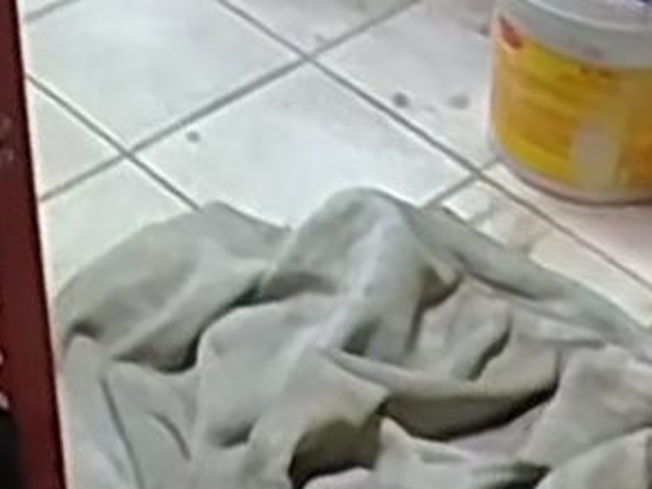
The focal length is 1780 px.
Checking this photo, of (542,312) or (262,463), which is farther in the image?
(542,312)

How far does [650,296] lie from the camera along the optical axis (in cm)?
124.5

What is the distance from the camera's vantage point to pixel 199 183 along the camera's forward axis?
1.287 metres

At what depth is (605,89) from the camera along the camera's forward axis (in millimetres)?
1221

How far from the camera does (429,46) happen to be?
55.03 inches

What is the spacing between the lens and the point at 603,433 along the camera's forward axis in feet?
3.594

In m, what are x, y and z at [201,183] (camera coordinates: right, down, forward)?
(-0.090, -0.044, 1.287)

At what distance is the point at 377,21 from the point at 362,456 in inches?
18.94

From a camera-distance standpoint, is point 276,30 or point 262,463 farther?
point 276,30

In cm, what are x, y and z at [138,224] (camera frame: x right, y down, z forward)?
(-13.3, -1.4, 125.7)

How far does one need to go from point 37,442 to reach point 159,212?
0.338 metres

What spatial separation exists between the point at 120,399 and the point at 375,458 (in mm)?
175

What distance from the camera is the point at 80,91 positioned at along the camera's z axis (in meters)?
1.335

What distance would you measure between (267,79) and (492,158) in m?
0.182

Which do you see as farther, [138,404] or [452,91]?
[452,91]

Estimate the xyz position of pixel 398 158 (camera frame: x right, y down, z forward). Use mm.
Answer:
(53, -64, 1319)

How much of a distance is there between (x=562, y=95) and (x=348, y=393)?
12.82 inches

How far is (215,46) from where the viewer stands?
139.8cm

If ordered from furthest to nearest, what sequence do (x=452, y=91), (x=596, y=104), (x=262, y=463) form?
1. (x=452, y=91)
2. (x=596, y=104)
3. (x=262, y=463)

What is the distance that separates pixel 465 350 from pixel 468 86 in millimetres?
272

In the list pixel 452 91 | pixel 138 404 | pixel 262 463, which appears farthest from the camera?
pixel 452 91

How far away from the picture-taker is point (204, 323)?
3.747 ft

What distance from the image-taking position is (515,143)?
130.5cm
